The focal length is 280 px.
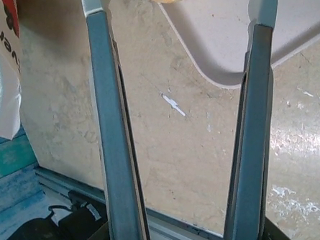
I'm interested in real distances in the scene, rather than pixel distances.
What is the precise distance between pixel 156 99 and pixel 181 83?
0.044 meters

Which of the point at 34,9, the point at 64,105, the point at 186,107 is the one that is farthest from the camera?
the point at 64,105

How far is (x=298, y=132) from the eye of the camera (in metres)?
0.194

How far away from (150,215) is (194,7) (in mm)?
300

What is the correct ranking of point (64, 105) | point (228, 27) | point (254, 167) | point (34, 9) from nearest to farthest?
point (254, 167), point (228, 27), point (34, 9), point (64, 105)

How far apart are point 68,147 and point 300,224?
0.424m

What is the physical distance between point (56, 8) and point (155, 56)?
18.4 centimetres

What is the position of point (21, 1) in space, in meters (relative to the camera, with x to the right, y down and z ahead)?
(-0.207, -0.178, 0.447)

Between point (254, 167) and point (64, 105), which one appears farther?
point (64, 105)

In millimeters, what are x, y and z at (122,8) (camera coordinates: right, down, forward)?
(-36, -109, 285)

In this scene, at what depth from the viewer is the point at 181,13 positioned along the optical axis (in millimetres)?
229

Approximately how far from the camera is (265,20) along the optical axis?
0.087m

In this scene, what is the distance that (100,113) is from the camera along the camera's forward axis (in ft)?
0.277

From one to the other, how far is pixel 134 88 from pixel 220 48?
0.420 ft

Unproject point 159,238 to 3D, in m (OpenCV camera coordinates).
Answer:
(-0.001, 0.177, 0.411)

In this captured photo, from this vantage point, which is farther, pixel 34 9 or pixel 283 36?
pixel 34 9

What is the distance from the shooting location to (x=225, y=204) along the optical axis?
27.7 cm

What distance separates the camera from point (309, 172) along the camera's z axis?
198mm

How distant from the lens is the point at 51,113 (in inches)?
20.85

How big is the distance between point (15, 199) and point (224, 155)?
680 millimetres

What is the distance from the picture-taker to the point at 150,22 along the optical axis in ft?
0.866

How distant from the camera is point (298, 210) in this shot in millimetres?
216

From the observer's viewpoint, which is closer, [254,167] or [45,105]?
[254,167]
